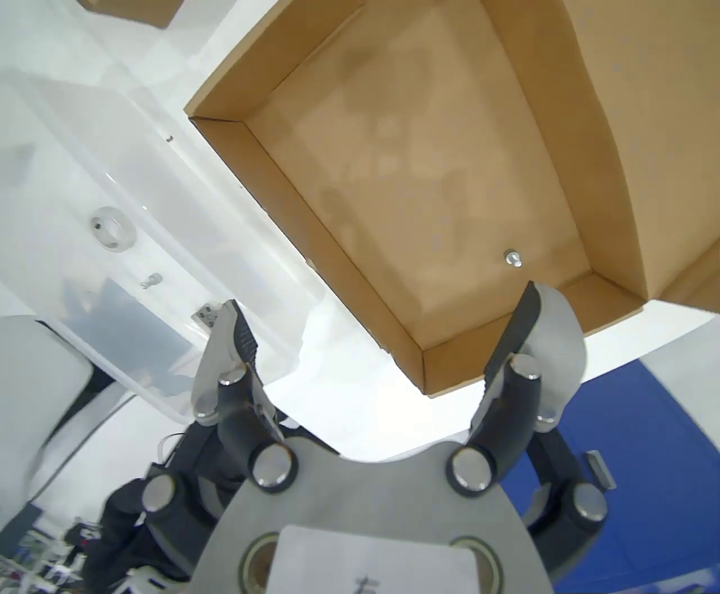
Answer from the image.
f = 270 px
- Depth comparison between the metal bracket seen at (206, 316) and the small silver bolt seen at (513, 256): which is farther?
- That's the metal bracket.
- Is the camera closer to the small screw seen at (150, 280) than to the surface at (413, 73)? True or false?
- false
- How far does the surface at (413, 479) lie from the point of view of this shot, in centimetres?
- I'd say 5.7 centimetres.
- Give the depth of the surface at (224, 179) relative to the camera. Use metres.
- The surface at (224, 179) sits about 0.255 metres away.
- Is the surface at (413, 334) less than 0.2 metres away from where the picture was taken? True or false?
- false
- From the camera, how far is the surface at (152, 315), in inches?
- 13.5 inches.
